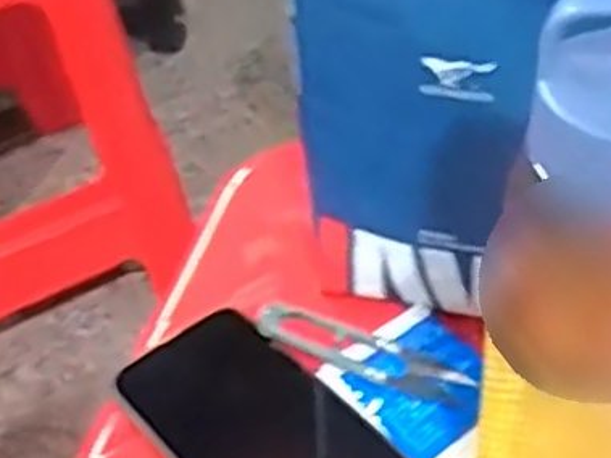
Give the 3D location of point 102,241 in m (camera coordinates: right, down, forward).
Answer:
(-0.213, 0.012, 1.054)

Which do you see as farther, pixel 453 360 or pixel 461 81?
pixel 453 360

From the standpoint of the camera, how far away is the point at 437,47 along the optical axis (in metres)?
0.397

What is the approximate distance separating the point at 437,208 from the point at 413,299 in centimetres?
6.6

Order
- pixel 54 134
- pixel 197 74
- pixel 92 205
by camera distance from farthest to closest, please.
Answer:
pixel 197 74 > pixel 54 134 > pixel 92 205

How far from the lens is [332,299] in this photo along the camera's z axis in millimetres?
507

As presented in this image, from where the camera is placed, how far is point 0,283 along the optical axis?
1.020 m

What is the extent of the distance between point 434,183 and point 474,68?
0.059 meters

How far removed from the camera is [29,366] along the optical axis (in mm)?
1089

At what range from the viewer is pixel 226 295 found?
1.704ft

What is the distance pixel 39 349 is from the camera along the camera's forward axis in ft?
3.672

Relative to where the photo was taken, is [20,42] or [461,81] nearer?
[461,81]

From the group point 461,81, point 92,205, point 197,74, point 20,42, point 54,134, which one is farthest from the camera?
point 197,74

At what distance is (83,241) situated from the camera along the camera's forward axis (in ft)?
3.430

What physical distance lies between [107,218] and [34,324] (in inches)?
7.25

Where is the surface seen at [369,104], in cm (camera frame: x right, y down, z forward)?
(2.8, -5.4, 42.9)

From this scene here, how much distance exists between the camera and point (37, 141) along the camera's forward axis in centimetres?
136.8

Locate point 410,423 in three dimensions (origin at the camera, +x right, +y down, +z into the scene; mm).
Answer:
(47, 87, 448)

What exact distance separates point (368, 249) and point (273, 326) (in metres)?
0.059

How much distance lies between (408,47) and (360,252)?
0.375 feet

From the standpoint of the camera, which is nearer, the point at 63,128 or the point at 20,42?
the point at 20,42

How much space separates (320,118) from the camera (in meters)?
0.448

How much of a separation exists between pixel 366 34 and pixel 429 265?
0.384ft
